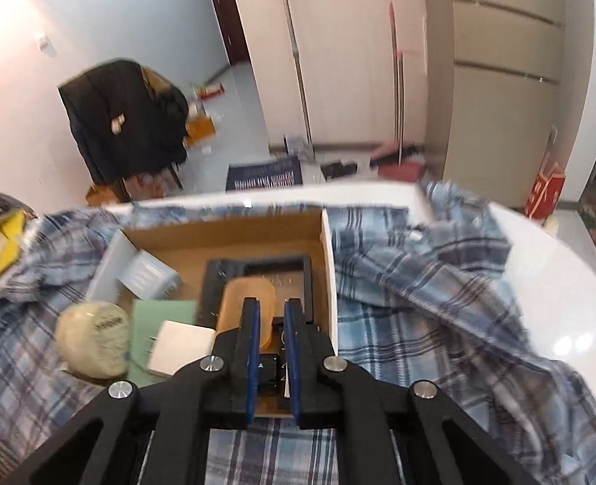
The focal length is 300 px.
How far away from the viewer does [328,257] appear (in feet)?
0.802

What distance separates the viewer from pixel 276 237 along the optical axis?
30.7 cm

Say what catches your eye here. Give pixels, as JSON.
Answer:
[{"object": "bench", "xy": [557, 274]}]

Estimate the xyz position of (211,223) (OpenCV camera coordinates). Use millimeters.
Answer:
(-89, -19, 296)

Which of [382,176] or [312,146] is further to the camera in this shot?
[312,146]

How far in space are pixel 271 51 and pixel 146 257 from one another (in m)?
1.435

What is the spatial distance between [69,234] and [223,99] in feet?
9.271

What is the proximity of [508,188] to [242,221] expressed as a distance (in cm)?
139.4

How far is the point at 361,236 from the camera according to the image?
0.963ft

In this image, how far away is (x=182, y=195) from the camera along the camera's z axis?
5.495 ft

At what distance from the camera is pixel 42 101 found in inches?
45.51

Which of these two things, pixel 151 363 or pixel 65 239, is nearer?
pixel 151 363

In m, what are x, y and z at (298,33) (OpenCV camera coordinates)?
(0.030, -1.036, 1.212)

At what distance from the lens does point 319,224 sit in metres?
0.294

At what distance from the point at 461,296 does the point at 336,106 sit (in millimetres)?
1494

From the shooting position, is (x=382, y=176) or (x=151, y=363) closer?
(x=151, y=363)

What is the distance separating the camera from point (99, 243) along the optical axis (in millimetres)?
336

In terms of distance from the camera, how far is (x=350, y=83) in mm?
1374
